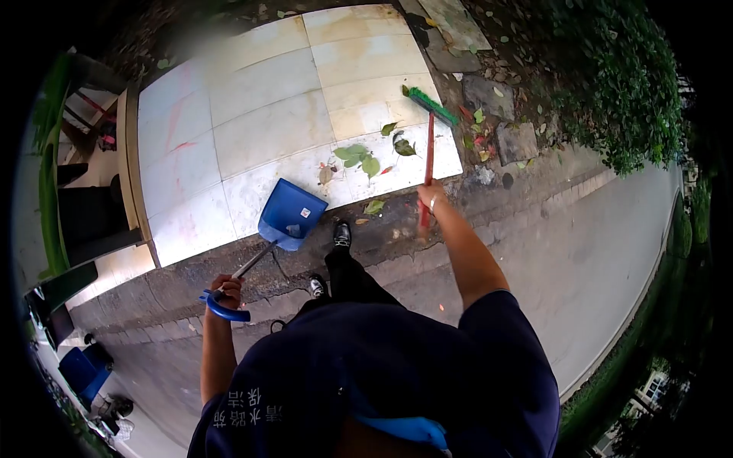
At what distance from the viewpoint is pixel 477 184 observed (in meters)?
1.202

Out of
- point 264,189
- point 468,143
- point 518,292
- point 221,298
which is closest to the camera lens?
point 221,298

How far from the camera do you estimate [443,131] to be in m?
1.106

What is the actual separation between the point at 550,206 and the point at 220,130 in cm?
227.0

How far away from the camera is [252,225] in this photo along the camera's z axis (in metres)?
1.007

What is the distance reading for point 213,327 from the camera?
1.129ft

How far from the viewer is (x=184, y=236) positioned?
93.3 centimetres

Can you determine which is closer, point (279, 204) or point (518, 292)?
point (279, 204)

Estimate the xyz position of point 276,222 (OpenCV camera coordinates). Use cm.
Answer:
(-41.8, -3.5, 99.6)

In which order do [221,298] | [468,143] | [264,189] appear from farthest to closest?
[468,143] → [264,189] → [221,298]

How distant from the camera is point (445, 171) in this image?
1123 millimetres

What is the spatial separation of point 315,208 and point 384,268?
509 millimetres

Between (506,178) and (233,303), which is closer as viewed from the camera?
(233,303)

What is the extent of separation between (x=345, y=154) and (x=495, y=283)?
2.919 ft

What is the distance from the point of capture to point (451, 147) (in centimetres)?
111.2

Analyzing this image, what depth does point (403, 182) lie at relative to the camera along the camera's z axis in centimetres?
109.3

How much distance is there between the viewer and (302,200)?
1.017 m

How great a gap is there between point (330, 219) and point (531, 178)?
4.234 feet

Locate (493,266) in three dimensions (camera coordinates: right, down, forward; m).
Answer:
(0.200, 0.060, 0.343)

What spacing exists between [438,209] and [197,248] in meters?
1.132

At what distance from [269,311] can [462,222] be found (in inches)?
45.72

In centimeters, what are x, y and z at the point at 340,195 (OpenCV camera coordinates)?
(-13.5, -15.9, 105.9)

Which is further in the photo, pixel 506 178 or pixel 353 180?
pixel 506 178
